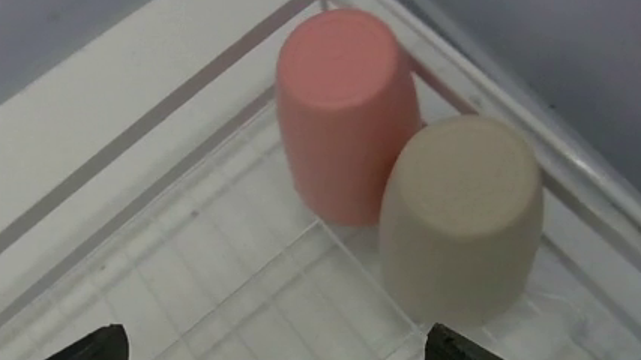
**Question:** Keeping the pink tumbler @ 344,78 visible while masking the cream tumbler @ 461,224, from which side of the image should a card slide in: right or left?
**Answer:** Right.

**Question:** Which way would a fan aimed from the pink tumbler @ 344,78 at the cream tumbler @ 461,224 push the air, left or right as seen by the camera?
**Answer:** Right.

